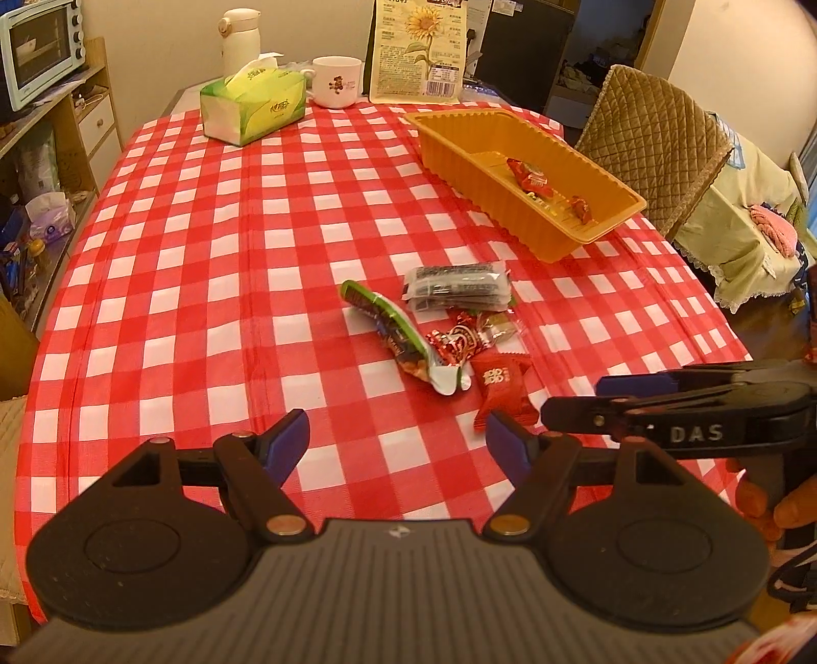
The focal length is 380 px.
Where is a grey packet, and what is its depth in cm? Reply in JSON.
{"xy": [456, 288], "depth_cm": 30.1}
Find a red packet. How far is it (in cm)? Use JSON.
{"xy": [503, 390], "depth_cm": 25.1}
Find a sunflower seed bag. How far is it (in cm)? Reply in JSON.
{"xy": [421, 49], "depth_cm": 58.0}
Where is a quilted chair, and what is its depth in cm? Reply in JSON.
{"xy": [658, 148], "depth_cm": 76.1}
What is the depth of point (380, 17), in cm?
52.0
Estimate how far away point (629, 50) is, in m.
2.950
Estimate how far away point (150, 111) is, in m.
1.010
